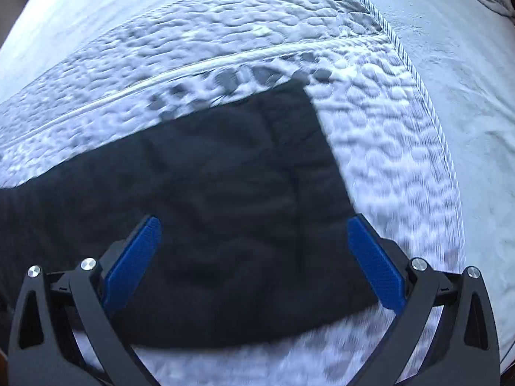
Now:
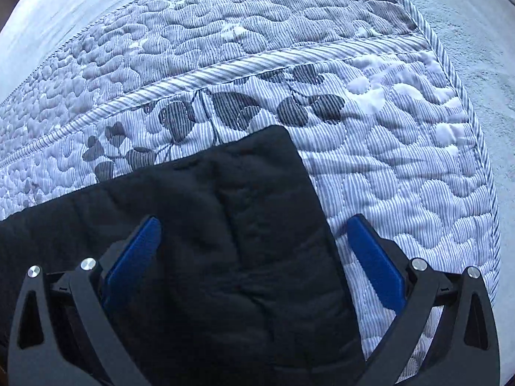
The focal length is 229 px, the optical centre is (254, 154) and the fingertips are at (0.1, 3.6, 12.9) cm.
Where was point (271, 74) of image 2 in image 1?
[288, 57]
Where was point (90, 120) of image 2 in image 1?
[150, 85]
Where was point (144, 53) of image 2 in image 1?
[196, 40]
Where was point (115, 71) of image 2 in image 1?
[172, 51]
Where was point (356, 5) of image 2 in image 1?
[341, 15]
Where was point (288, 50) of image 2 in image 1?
[298, 43]
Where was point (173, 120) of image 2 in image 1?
[224, 82]
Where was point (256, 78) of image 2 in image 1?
[278, 58]
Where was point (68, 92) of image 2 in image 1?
[122, 67]
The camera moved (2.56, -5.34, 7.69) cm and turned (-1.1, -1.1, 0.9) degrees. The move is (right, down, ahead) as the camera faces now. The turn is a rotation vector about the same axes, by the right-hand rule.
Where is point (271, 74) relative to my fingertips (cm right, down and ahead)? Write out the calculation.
In image 1: (288, 57)
Lens distortion: too large to triangulate
Estimated depth ≈ 13.5 cm
Right of the camera ≈ 1.0 cm
Down from the camera ≈ -5.0 cm
Offset = (right, down, depth) - fingertips = (1.0, -5.0, 13.5) - (0.1, 3.6, 12.9) = (0.9, -8.6, 0.6) cm
If I closed now, would that point be between the fingertips? no
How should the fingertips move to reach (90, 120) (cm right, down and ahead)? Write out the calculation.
In image 1: (150, 85)
Lens distortion: too large to triangulate
Estimated depth ≈ 15.4 cm
Right of the camera ≈ -13.8 cm
Down from the camera ≈ -2.9 cm
Offset = (right, down, depth) - fingertips = (-13.8, -2.9, 15.4) - (0.1, 3.6, 12.9) = (-13.9, -6.5, 2.5) cm
If I closed now, would that point be between the fingertips? no
